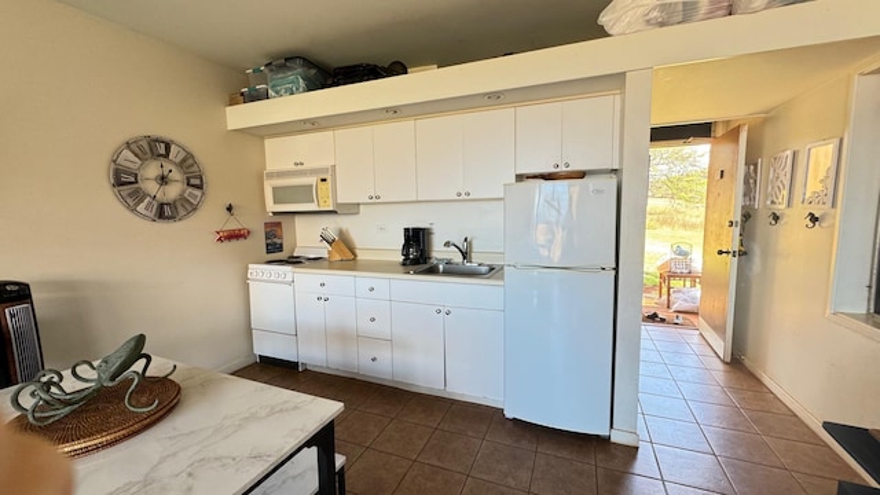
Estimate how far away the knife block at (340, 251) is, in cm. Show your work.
Edge pixels: (328, 256), (356, 256)
Real size ≈ 25.5 cm
Size in pixels = 356 - 328 = 28 px
Focal length ≈ 350 px
Distance from the camera = focal length · real size / size in pixels = 350 · 25.5 / 28 = 318.8 cm
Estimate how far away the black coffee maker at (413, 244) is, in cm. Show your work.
Edge pixels: (415, 226), (415, 265)
Real size ≈ 32.7 cm
Size in pixels = 265 - 226 = 39 px
Distance from the camera = focal length · real size / size in pixels = 350 · 32.7 / 39 = 293.5 cm
